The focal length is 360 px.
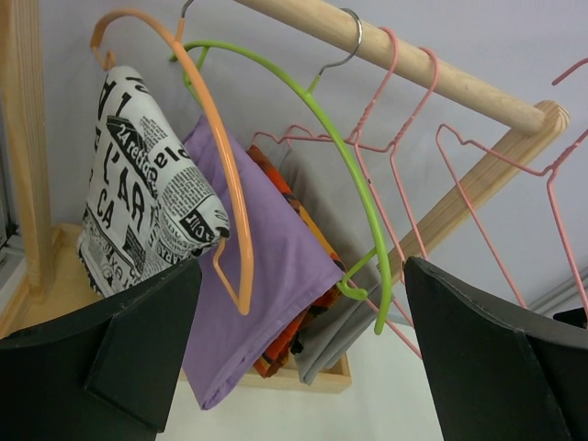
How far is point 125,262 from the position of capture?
1.364ft

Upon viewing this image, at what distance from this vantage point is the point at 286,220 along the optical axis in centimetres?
38.1

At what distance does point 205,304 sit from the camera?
1.473 ft

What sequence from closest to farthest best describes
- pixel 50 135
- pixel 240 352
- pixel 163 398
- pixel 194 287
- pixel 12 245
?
1. pixel 163 398
2. pixel 194 287
3. pixel 240 352
4. pixel 50 135
5. pixel 12 245

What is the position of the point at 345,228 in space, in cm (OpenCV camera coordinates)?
(5.9, 0.9, 45.4)

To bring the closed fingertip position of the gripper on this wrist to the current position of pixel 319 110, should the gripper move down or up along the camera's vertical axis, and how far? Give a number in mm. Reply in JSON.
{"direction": "up", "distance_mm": 126}

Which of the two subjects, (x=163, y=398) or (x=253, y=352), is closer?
(x=163, y=398)

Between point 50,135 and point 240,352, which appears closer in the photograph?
point 240,352

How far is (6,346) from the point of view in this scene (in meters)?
0.061

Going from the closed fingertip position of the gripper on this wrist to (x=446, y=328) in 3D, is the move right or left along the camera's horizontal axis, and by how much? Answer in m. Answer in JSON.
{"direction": "right", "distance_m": 0.043}

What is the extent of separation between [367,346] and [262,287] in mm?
505

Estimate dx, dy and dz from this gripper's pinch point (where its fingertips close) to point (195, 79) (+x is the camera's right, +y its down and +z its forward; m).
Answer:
(-0.088, -0.137, 0.149)

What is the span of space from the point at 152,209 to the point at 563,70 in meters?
0.582

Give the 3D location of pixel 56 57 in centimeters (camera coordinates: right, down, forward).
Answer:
(-32.5, -21.9, 47.5)

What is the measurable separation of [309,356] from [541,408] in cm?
48.5

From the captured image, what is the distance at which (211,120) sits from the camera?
0.945ft

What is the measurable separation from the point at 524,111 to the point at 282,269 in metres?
0.307

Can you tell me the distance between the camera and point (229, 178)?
284mm

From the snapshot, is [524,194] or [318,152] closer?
[318,152]

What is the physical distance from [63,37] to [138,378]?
20.76 inches

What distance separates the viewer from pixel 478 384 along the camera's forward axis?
86 mm

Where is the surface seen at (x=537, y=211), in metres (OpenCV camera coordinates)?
(0.472, -0.018, 0.705)

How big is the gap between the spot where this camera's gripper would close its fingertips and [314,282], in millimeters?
211

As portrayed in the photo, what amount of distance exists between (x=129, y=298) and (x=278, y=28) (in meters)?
0.452

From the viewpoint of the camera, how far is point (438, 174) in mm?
631

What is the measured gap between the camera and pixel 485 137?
0.580 meters

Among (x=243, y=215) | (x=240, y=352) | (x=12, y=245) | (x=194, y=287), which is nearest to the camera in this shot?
(x=194, y=287)
